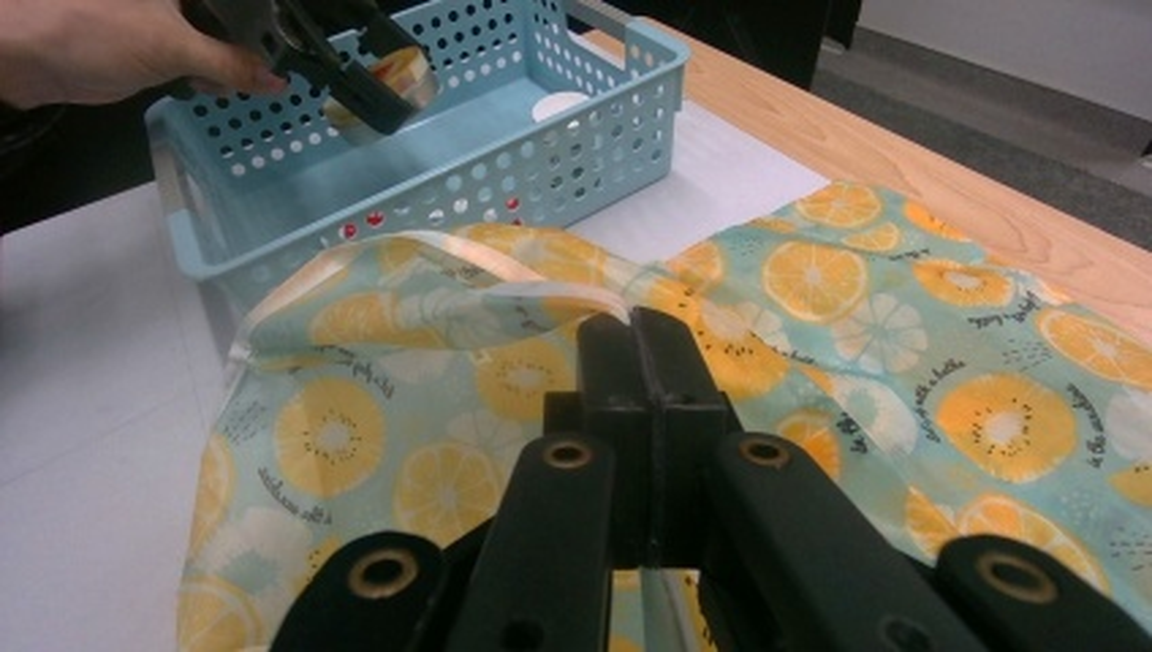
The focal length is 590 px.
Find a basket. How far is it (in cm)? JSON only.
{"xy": [278, 191], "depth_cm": 44.0}
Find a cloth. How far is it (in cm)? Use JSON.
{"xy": [897, 351], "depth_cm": 28.1}
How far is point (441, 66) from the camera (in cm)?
46.9
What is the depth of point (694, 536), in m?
0.082
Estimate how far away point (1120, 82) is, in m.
1.270
